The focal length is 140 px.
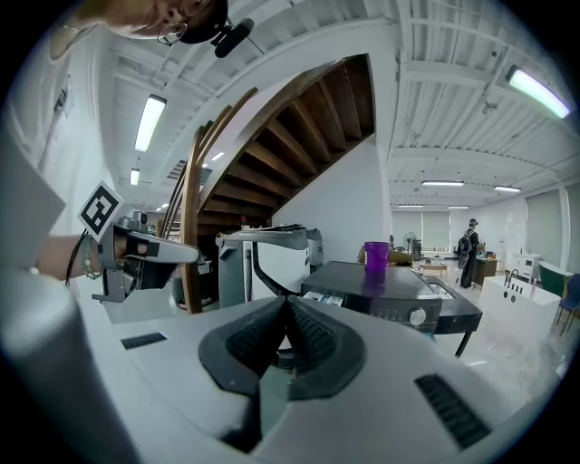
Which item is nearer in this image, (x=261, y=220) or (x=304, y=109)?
(x=304, y=109)

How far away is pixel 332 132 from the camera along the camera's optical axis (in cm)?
141.7

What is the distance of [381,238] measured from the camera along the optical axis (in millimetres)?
1664

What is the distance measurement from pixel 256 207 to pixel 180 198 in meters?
1.148

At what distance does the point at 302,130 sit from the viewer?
3.989ft

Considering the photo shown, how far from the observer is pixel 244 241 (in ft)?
2.952

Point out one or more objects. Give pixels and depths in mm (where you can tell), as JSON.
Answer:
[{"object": "purple cup", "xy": [378, 256], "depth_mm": 752}, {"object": "drawer", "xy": [326, 300]}, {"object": "wooden staircase", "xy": [299, 137], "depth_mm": 1346}]

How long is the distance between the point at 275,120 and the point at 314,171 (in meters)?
1.000

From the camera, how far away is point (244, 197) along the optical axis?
5.533 ft

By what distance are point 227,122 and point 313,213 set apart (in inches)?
63.45

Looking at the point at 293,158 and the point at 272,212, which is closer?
the point at 293,158

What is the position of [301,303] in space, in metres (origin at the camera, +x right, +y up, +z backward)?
(0.008, -0.055, -0.095)

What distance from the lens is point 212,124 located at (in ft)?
4.141

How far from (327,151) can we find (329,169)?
0.295m

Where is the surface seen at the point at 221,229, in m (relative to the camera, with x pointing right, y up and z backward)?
(-1.054, -0.001, -1.955)

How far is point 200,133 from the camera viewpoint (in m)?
1.296

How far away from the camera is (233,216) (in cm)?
199.0
